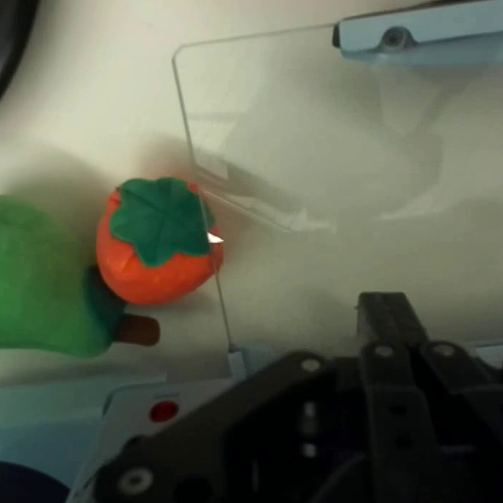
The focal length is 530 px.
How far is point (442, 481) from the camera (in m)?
0.078
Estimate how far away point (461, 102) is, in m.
0.222
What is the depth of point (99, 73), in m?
0.217
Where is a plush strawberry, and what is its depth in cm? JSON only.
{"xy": [160, 258], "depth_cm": 20.0}
